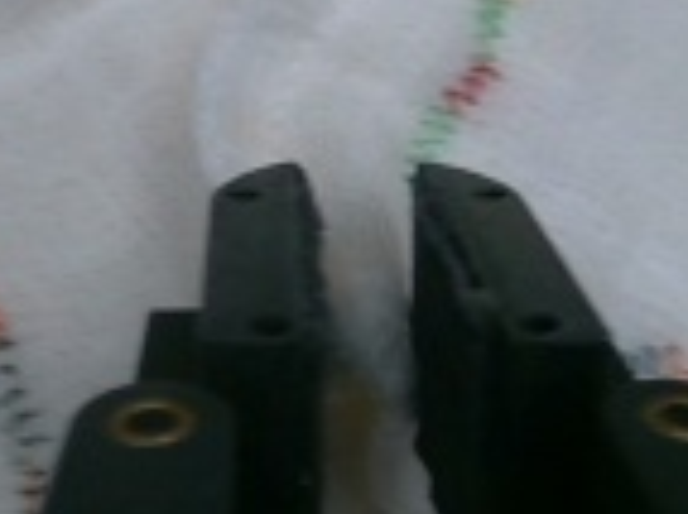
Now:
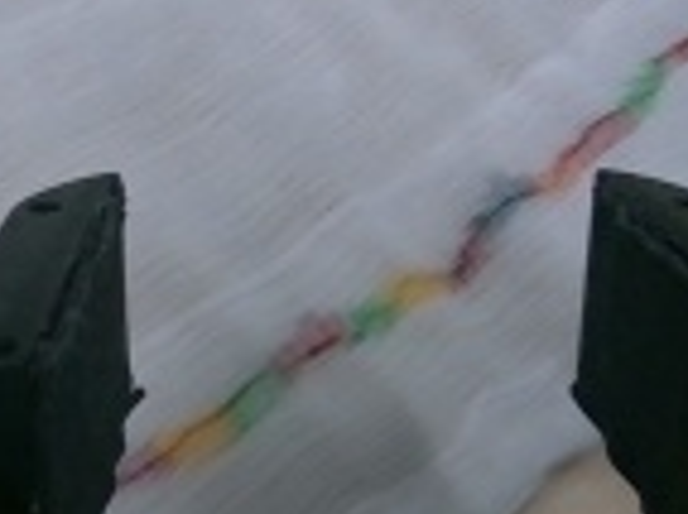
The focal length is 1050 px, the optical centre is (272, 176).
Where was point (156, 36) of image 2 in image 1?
hidden
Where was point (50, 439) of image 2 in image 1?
on the gripper
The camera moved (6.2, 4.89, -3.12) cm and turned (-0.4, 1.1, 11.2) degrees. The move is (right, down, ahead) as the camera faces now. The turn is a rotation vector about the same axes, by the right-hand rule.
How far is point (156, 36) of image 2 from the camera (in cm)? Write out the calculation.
Match in image 1: hidden, so can't triangulate
Estimated depth ~ 15.4 cm
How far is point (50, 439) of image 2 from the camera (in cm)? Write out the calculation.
Match in image 1: it moves with the camera, so can't triangulate
Estimated depth ~ 6.8 cm
